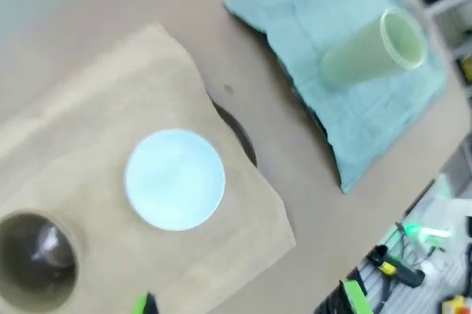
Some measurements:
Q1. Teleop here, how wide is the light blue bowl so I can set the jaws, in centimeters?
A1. It measures about 11.6 centimetres.

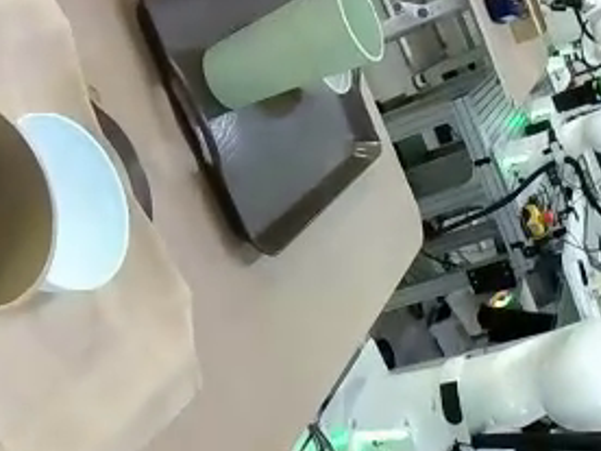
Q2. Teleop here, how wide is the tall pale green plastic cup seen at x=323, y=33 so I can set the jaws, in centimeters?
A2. It measures about 7.4 centimetres.

